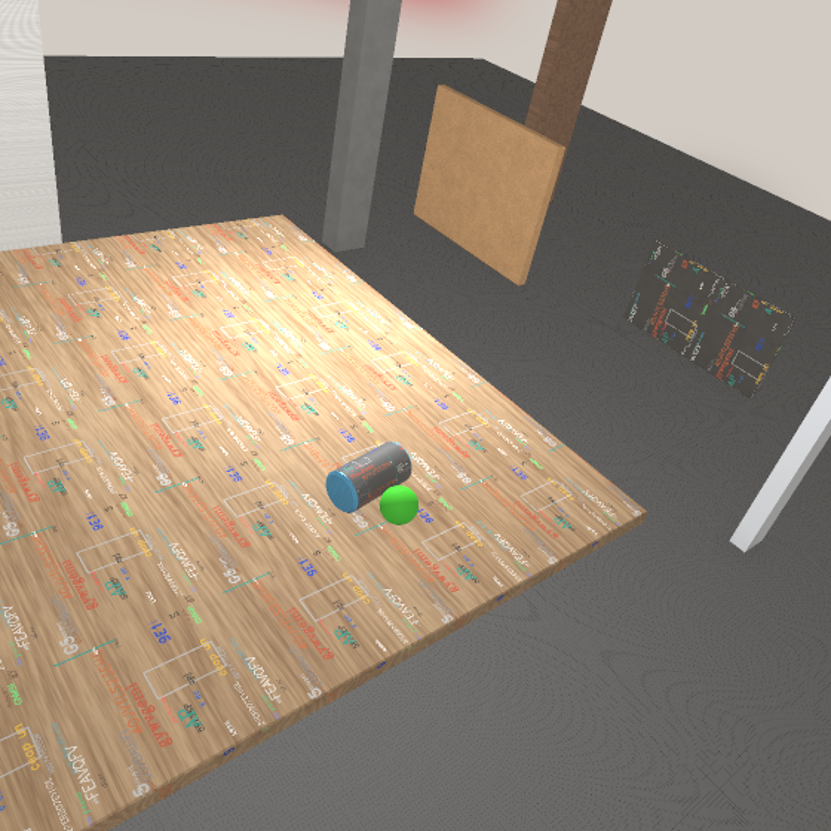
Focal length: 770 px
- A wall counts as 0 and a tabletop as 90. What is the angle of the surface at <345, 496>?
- Around 1 deg
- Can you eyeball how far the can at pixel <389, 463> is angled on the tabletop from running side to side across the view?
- Around 47 deg
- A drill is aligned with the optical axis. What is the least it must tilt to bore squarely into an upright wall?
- Around 37 deg
